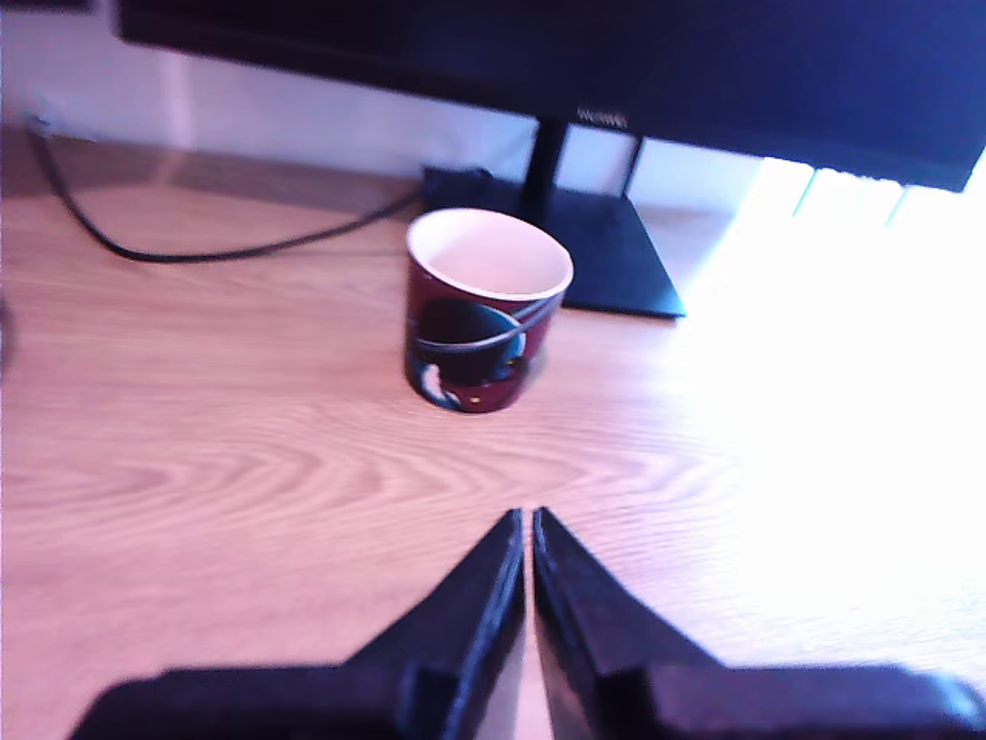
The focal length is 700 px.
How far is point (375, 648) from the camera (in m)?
0.084
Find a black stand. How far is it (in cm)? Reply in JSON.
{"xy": [621, 276], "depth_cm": 50.8}
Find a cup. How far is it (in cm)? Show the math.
Location: (504, 270)
Edge pixels: (485, 411), (491, 212)
Apparent size = √((491 - 485)² + (411 - 212)²) = 199 px
True size ≈ 10.7 cm
Distance from the camera = focal length × true size / apparent size = 700 × 10.7 / 199 = 37.6 cm
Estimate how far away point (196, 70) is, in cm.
50.2
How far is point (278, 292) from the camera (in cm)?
41.8
